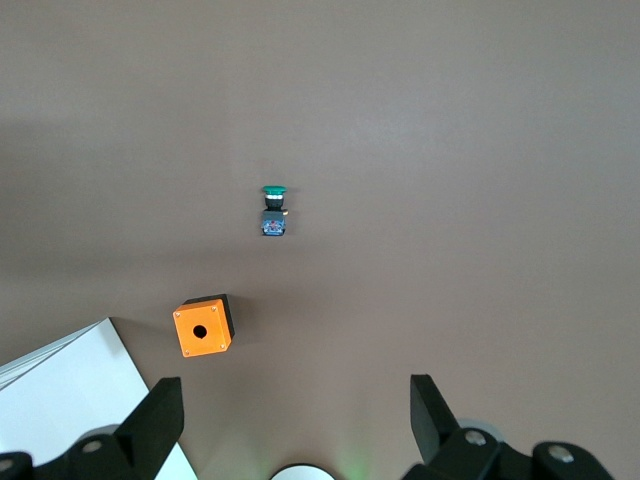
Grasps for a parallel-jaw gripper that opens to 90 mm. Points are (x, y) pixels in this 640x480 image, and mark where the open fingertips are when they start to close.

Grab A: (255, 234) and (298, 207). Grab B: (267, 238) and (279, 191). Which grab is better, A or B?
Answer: A

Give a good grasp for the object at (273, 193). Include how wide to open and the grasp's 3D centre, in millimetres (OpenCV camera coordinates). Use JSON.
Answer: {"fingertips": [[259, 209], [294, 212]], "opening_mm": 58, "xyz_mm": [-74, -51, 636]}

